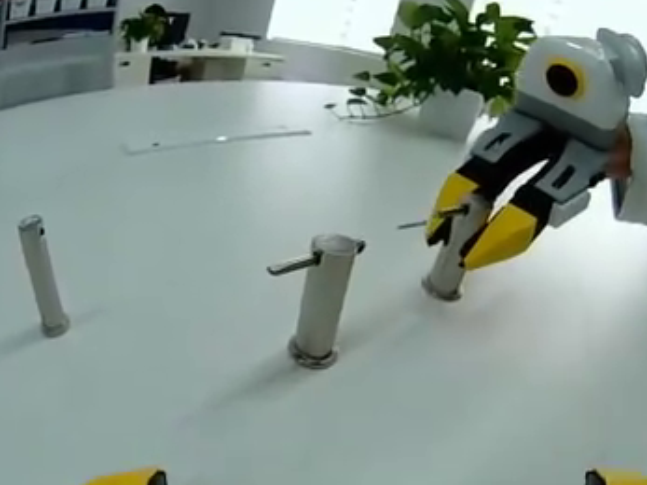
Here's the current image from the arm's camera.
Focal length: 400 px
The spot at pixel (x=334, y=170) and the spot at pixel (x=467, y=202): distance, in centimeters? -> 26.6 centimeters
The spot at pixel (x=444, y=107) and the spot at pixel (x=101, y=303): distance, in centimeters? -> 80.4 centimeters
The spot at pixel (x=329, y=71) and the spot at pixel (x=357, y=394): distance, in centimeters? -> 346.9 centimeters
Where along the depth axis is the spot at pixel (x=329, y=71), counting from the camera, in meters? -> 3.265 meters
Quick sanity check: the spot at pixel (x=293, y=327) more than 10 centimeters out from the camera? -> yep
